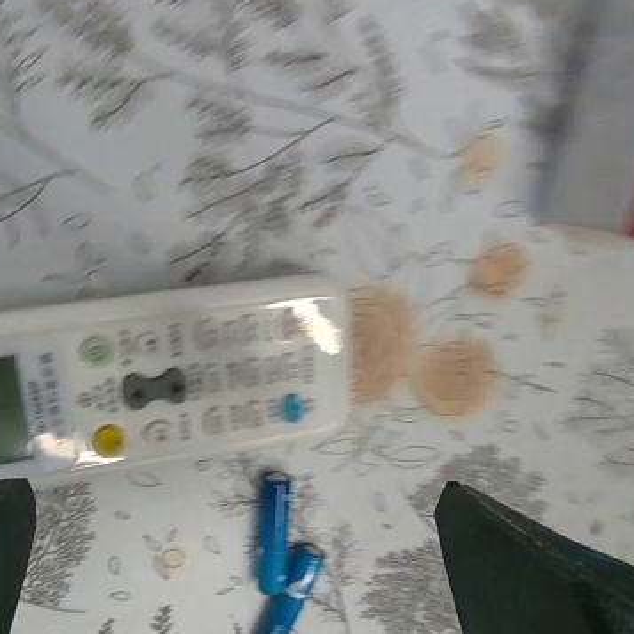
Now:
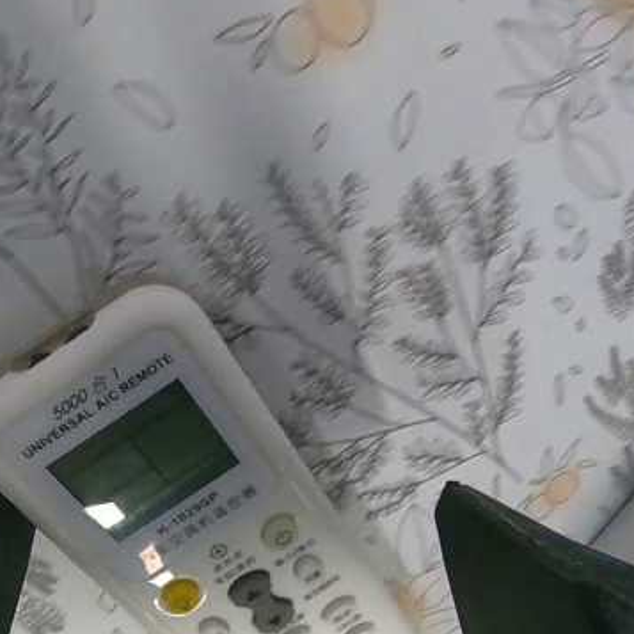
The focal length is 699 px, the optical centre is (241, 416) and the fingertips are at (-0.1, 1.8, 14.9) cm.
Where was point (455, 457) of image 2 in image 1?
[363, 151]
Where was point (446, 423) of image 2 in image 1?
[343, 120]
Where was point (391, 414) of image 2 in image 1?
[292, 126]
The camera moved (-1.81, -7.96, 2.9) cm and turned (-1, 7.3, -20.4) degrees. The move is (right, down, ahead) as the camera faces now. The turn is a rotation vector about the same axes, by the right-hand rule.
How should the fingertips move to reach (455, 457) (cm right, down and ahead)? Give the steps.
In image 1: (363, 151)
Lens distortion: small
With the camera's turn undone = (363, 151) rotated by (1, -7.3, 20.4) degrees = (360, 186)
Shift in y = 186 - 457 = -271 px
Pixels from centre = 186 - 416 = -230 px
Depth = (focal length * move down - pixels from centre * move ahead) / shift = (699 * (-7.96) - (-230) * 2.9) / (-271) = (-5564.04 - (-667)) / (-271) = -4897.04 / (-271) = 18.1 cm
Right of the camera = (x - centre x) * depth / focal length = (455 - 241) * 18.1 / 699 = 5.5 cm
Down from the camera = (y - centre y) * depth / focal length = (457 - 416) * 18.1 / 699 = 1.1 cm
Offset = (right, down, depth) - fingertips = (5.5, 1.1, 18.1) - (-0.1, 1.8, 14.9) = (5.6, -0.7, 3.2) cm
Between the fingers? no
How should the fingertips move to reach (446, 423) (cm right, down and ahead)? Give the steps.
In image 1: (343, 120)
Lens distortion: small
With the camera's turn undone = (343, 120) rotated by (1, -7.3, 20.4) degrees = (353, 150)
Shift in y = 150 - 423 = -273 px
Pixels from centre = 150 - 416 = -266 px
Depth = (focal length * move down - pixels from centre * move ahead) / shift = (699 * (-7.96) - (-266) * 2.9) / (-273) = (-5564.04 - (-771.4)) / (-273) = -4792.64 / (-273) = 17.6 cm
Right of the camera = (x - centre x) * depth / focal length = (446 - 241) * 17.6 / 699 = 5.2 cm
Down from the camera = (y - centre y) * depth / focal length = (423 - 416) * 17.6 / 699 = 0.2 cm
Offset = (right, down, depth) - fingertips = (5.2, 0.2, 17.6) - (-0.1, 1.8, 14.9) = (5.3, -1.6, 2.7) cm
Between the fingers? no
